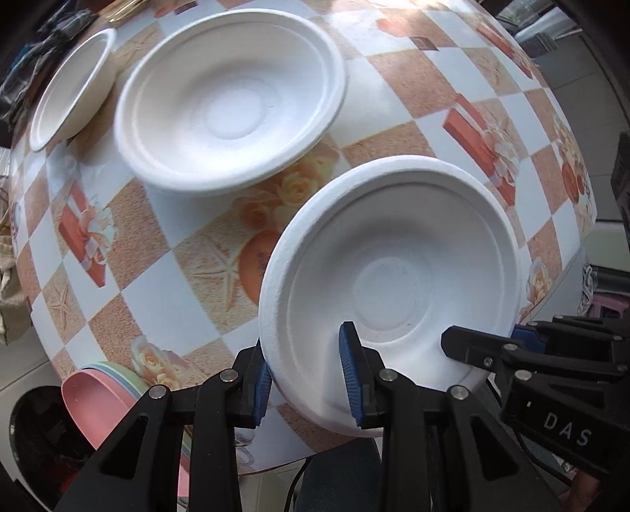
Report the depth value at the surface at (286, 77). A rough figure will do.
It's 13 centimeters away.
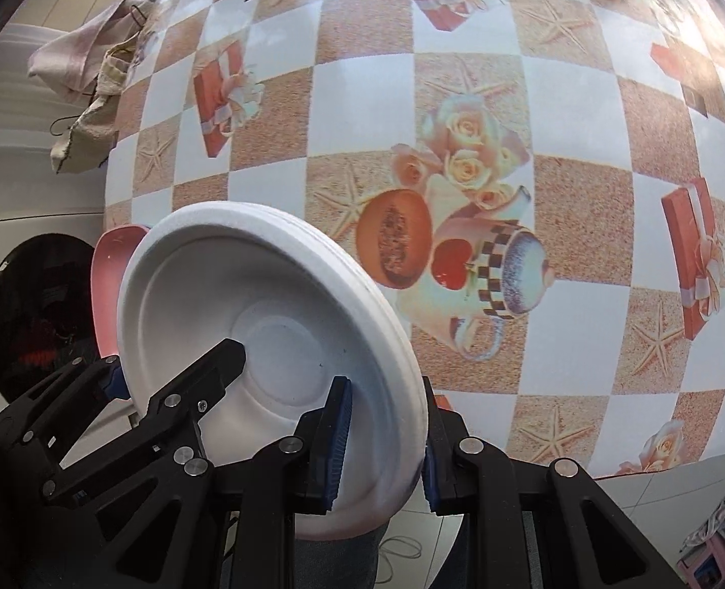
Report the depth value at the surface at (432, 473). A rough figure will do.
It's 7 centimeters away.
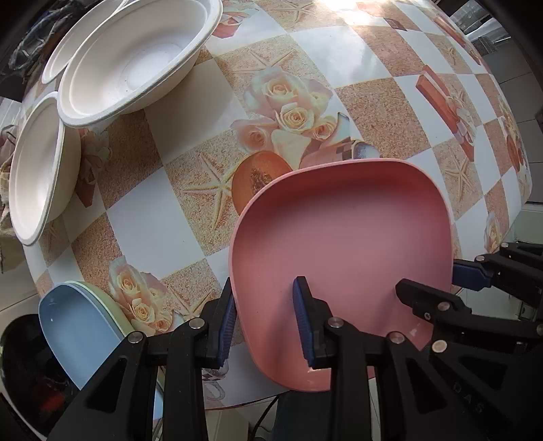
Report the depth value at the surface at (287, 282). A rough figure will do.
It's 13 centimeters away.
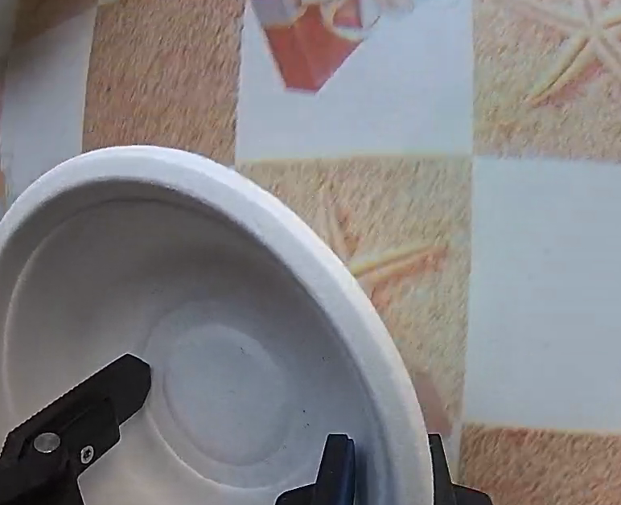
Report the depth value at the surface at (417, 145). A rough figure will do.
It's 10 centimeters away.
